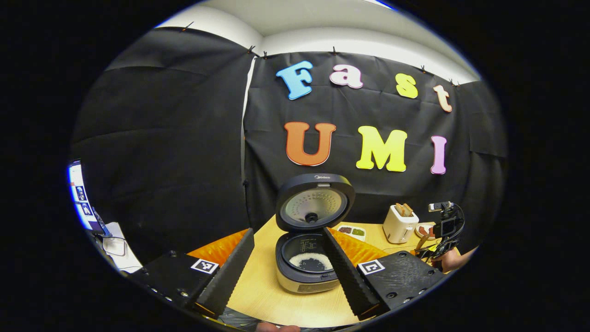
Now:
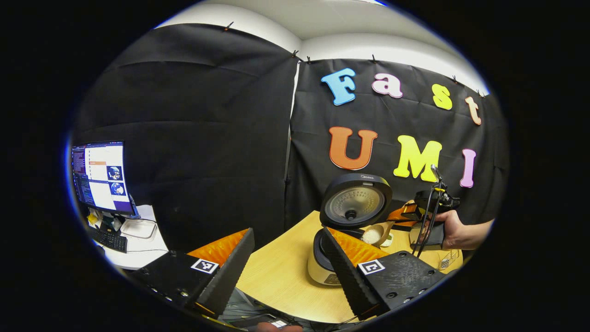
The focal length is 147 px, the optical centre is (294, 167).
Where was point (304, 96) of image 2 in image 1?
[257, 92]
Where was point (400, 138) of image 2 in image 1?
[360, 129]
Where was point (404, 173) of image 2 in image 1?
[367, 165]
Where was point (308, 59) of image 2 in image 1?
[264, 54]
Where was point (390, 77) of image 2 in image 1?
[350, 68]
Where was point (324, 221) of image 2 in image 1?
[282, 226]
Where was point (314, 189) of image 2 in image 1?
[274, 190]
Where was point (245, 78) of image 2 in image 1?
[195, 77]
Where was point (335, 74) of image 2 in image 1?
[291, 68]
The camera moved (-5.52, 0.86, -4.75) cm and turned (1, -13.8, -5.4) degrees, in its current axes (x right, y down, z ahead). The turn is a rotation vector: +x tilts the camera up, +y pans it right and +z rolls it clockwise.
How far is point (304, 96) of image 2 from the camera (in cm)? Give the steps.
In image 1: (257, 92)
Lens distortion: too large to triangulate
Depth by eye ≈ 97.9 cm
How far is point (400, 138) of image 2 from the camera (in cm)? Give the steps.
In image 1: (360, 129)
Lens distortion: too large to triangulate
Depth by eye ≈ 73.9 cm
